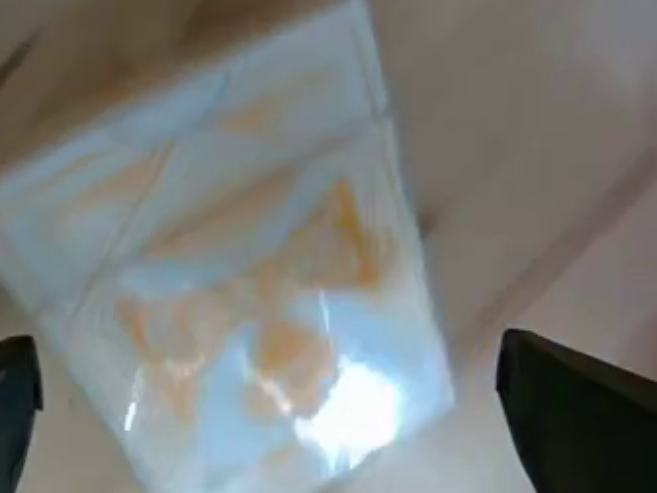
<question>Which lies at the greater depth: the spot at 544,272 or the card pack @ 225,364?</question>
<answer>spot at 544,272</answer>
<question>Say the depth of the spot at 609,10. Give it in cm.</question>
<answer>15.4</answer>
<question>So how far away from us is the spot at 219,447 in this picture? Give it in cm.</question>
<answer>11.6</answer>
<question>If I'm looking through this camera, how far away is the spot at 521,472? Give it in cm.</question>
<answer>21.7</answer>
